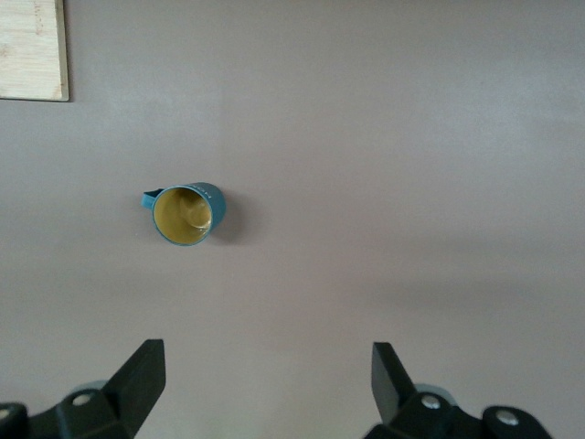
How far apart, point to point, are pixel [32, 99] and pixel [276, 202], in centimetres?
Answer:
about 40.5cm
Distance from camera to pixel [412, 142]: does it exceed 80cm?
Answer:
no
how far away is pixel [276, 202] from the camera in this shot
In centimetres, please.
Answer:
about 55.7cm
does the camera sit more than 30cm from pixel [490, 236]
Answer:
yes
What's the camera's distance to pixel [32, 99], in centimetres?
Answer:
about 53.5cm
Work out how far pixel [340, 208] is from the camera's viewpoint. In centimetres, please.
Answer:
about 55.6cm
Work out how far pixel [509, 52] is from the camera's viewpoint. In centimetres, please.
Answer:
about 50.7cm
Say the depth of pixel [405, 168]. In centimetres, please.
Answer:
about 54.2cm
